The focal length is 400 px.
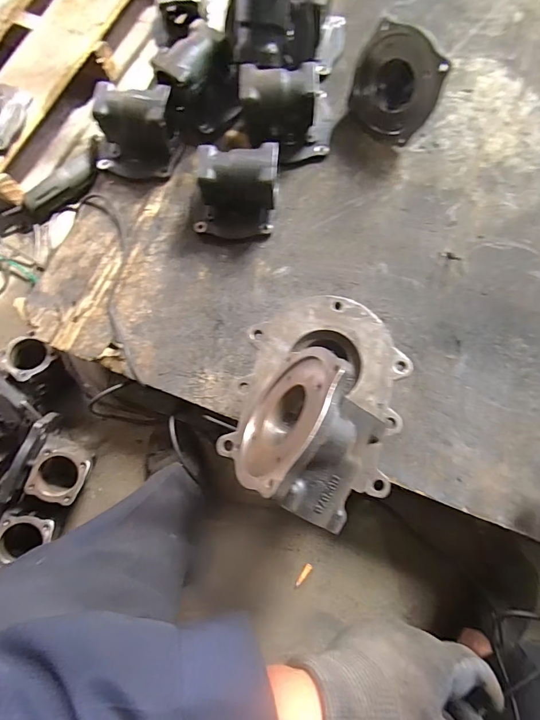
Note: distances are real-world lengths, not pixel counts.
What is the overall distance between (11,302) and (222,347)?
56.0 cm

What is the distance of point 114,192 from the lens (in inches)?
29.69

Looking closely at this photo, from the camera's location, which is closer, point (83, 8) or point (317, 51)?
point (317, 51)

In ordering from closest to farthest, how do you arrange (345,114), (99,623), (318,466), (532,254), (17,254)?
1. (99,623)
2. (318,466)
3. (532,254)
4. (345,114)
5. (17,254)

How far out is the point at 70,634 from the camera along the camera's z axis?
0.23 m

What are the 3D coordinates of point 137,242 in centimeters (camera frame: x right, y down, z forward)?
(-24.1, -21.4, 72.1)

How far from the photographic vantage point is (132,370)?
2.115 feet

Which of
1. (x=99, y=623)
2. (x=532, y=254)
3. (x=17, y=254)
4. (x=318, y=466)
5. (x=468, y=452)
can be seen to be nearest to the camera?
(x=99, y=623)

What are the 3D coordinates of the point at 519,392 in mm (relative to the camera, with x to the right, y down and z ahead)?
(388, 51, 616)

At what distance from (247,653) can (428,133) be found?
2.751ft

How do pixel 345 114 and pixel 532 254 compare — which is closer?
pixel 532 254

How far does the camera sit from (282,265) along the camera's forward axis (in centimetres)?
69.3

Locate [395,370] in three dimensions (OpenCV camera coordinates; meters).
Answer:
(0.153, 0.012, 0.484)

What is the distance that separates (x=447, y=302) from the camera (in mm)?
660

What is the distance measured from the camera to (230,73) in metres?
0.77

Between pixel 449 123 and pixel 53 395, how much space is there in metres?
0.94

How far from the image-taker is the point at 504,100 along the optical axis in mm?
747

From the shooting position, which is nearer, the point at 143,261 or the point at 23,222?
the point at 143,261

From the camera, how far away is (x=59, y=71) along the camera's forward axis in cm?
86.0

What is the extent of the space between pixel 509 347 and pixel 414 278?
187mm

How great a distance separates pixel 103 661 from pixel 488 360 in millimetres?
626

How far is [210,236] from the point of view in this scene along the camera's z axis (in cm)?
71.3

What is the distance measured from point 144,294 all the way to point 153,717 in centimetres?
60.1
